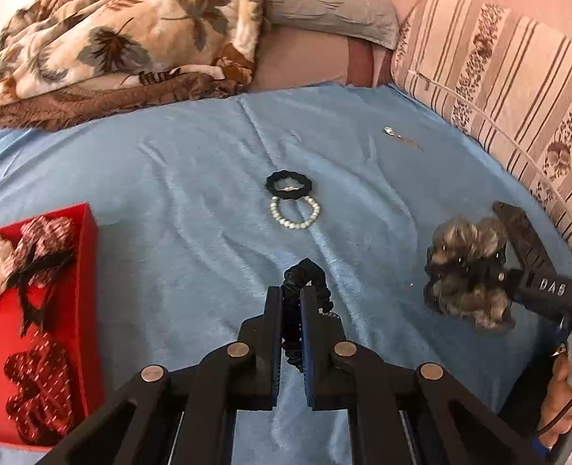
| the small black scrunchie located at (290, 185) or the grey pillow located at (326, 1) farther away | grey pillow |
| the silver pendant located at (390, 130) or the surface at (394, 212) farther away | silver pendant located at (390, 130) |
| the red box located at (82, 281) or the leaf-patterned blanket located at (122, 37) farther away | leaf-patterned blanket |
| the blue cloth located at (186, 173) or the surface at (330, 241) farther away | blue cloth located at (186, 173) |
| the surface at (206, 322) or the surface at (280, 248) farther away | surface at (280, 248) |
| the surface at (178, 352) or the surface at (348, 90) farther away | surface at (348, 90) |
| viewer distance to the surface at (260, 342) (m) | 0.08 |
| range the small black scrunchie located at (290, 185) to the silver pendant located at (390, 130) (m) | 0.26 |
